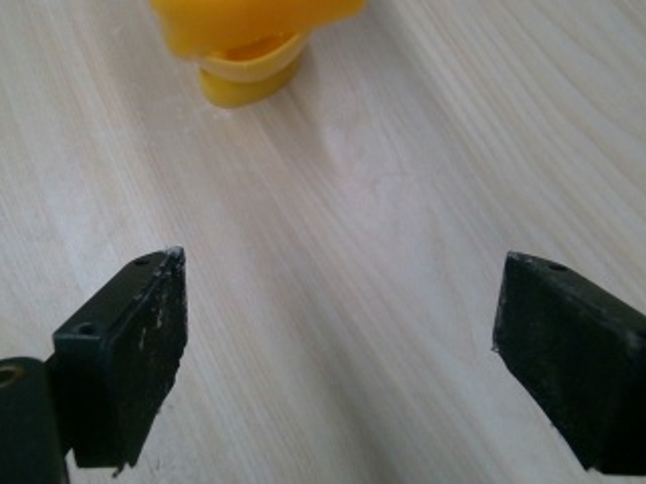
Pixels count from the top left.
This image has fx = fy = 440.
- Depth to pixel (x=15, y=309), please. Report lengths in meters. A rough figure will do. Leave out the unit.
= 0.18
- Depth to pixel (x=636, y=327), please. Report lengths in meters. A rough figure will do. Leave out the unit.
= 0.07
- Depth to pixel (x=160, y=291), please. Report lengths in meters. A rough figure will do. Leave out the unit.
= 0.08
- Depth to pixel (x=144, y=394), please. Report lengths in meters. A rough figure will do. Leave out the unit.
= 0.07
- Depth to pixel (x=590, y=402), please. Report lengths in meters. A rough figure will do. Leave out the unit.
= 0.07
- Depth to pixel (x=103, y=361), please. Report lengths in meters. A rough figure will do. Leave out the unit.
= 0.06
